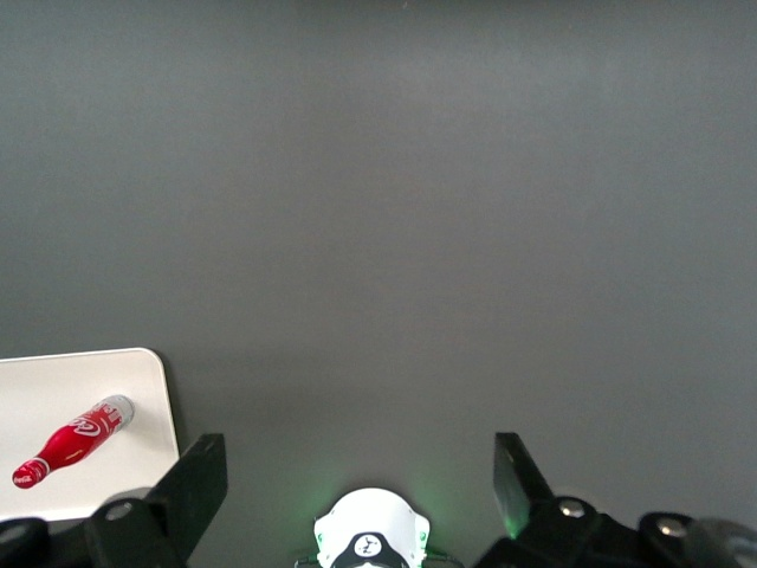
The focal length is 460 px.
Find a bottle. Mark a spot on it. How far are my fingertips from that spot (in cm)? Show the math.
Where the fingertips would meet: pixel (355, 441), depth ≈ 15.5 cm
Bottle: pixel (111, 414), depth ≈ 65.5 cm
Ahead = object depth - fingertip depth = 65.5 - 15.5 = 50.0 cm
Right of the fingertips ≈ -38.5 cm
Down from the fingertips ≈ 13.5 cm
Distance = √(ahead² + right² + down²) = √(50.0² + (-38.5)² + 13.5²) = 64.5 cm
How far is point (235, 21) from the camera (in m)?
0.60
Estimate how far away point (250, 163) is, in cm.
63.3
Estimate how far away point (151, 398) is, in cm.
69.5
